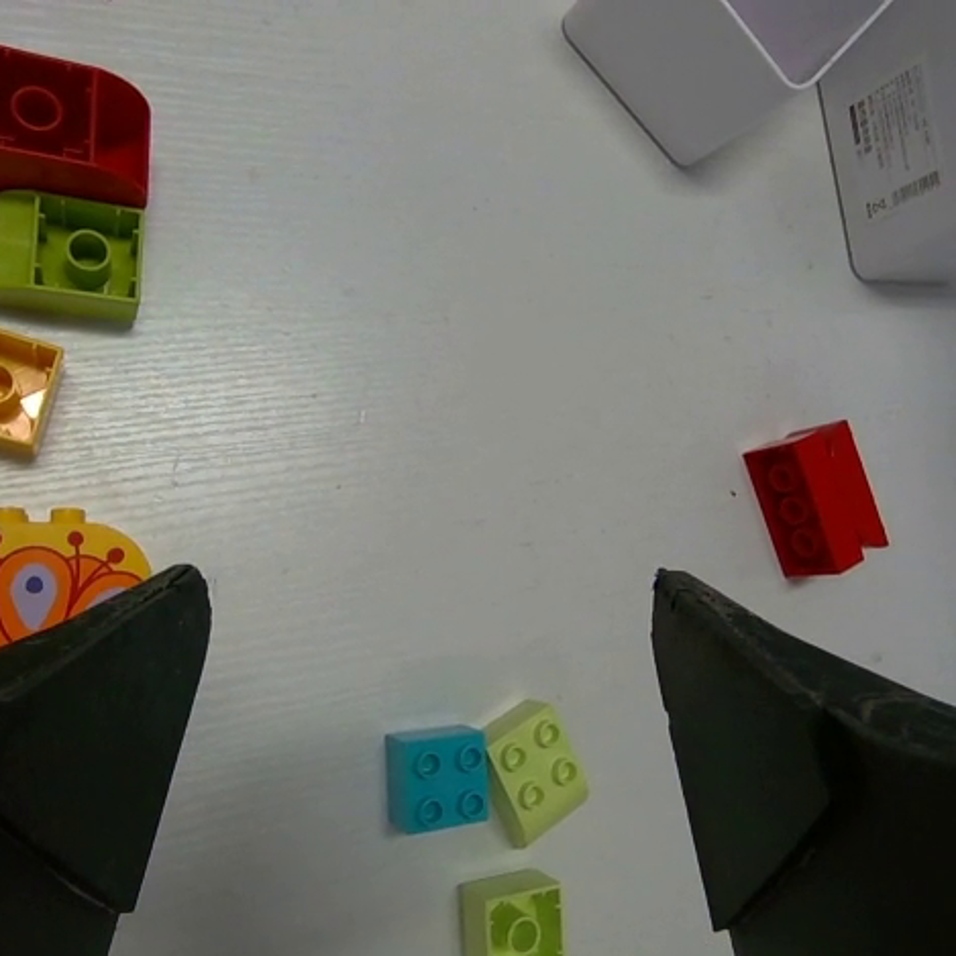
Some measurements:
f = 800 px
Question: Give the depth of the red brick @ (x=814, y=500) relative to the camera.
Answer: 356 mm

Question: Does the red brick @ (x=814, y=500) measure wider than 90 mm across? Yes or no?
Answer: no

